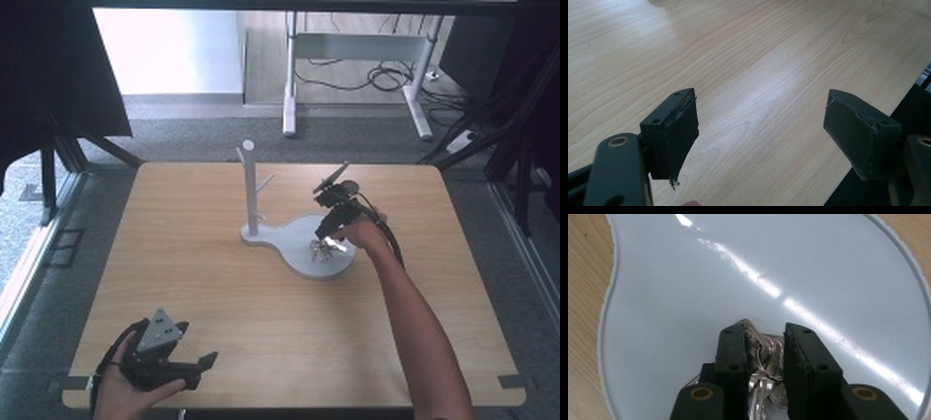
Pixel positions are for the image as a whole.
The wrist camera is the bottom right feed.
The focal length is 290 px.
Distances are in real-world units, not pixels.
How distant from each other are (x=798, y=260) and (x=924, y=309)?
0.065m

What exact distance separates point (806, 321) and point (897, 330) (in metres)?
0.044

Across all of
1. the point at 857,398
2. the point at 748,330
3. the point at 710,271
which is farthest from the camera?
the point at 710,271

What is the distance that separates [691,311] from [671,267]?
0.086 feet

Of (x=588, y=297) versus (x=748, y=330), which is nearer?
(x=748, y=330)

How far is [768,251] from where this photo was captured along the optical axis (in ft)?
0.497

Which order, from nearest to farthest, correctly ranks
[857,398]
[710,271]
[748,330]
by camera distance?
[857,398] → [748,330] → [710,271]

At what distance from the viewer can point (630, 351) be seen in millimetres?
148

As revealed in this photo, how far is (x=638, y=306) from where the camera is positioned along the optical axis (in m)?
0.151

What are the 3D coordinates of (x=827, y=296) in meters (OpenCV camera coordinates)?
(0.039, -0.010, 0.146)

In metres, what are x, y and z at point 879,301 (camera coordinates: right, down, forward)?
(0.064, -0.007, 0.143)

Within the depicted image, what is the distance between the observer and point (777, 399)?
124 mm

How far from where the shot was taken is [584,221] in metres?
0.170

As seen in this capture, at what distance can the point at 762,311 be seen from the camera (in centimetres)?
14.8

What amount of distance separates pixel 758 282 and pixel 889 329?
6.9 centimetres

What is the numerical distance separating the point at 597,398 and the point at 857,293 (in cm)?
15.2

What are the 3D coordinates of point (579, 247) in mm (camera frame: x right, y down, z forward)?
(-101, -41, 168)

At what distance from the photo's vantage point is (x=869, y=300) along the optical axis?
0.470 ft

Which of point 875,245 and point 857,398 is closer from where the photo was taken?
point 857,398

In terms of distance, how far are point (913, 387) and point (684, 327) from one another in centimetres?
11.6

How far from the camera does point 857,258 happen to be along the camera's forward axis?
14.6cm

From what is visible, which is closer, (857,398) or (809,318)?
(857,398)

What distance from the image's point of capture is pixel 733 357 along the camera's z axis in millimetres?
82
